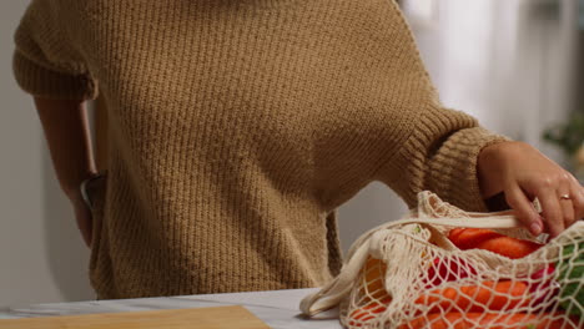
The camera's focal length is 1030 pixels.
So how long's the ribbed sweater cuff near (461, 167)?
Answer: 0.4 ft
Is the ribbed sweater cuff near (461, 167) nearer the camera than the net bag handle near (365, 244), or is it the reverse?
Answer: the net bag handle
